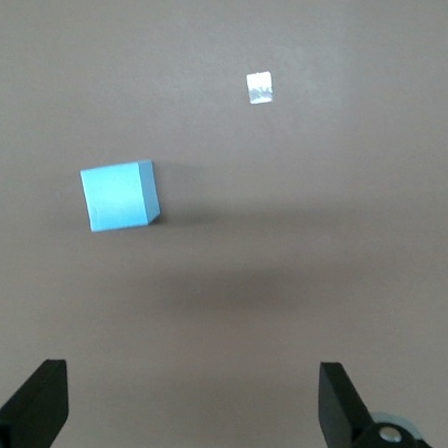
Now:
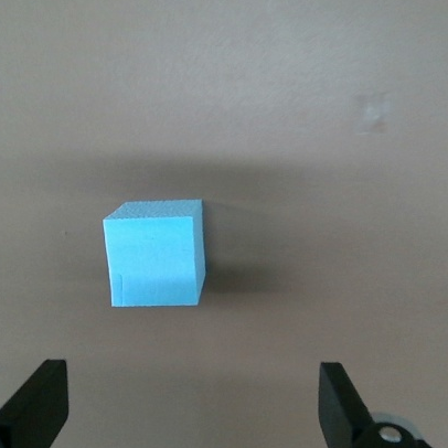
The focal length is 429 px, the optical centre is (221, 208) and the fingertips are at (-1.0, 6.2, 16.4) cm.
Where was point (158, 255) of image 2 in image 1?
[118, 191]
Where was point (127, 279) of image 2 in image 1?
[100, 210]
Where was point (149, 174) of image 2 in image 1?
[113, 146]
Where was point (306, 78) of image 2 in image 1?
[212, 68]
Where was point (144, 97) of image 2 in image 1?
[105, 93]
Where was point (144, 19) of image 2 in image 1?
[100, 41]
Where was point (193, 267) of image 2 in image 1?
[142, 196]
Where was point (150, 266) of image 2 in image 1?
[114, 199]
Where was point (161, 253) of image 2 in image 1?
[120, 189]
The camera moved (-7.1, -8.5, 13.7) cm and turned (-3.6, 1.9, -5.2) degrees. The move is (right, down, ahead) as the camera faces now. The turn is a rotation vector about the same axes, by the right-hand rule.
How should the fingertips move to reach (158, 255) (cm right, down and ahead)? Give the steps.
Same point in image 1: (118, 191)
Lens distortion: small
With the camera's turn undone = (118, 191) rotated by (3.6, -1.9, 5.2) degrees = (105, 154)
Disparity in y = 154 - 255 = -101 px
Pixels from centre = 154 - 208 = -54 px
Depth = (focal length * move down - pixels from centre * move ahead) / disparity = (429 * (-8.5) - (-54) * 13.7) / (-101) = (-3646.5 - (-739.8)) / (-101) = -2906.7 / (-101) = 28.8 cm
Right of the camera = (x - centre x) * depth / focal length = (158 - 221) * 28.8 / 429 = -4.2 cm
Down from the camera = (y - centre y) * depth / focal length = (255 - 208) * 28.8 / 429 = 3.2 cm
From the fingertips = (right, down, depth) - fingertips = (-4.2, 3.2, 28.8) - (-1.0, 6.2, 16.4) = (-3.2, -3.0, 12.4) cm
Between the fingers? no
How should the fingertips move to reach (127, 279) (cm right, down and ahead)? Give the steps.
Same point in image 1: (100, 210)
Lens distortion: small
With the camera's turn undone = (100, 210) rotated by (3.6, -1.9, 5.2) degrees = (86, 171)
Disparity in y = 171 - 279 = -108 px
Pixels from centre = 171 - 208 = -37 px
Depth = (focal length * move down - pixels from centre * move ahead) / disparity = (429 * (-8.5) - (-37) * 13.7) / (-108) = (-3646.5 - (-506.9)) / (-108) = -3139.6 / (-108) = 29.1 cm
Right of the camera = (x - centre x) * depth / focal length = (127 - 221) * 29.1 / 429 = -6.4 cm
Down from the camera = (y - centre y) * depth / focal length = (279 - 208) * 29.1 / 429 = 4.8 cm
From the fingertips = (right, down, depth) - fingertips = (-6.4, 4.8, 29.1) - (-1.0, 6.2, 16.4) = (-5.4, -1.4, 12.7) cm
Between the fingers? no
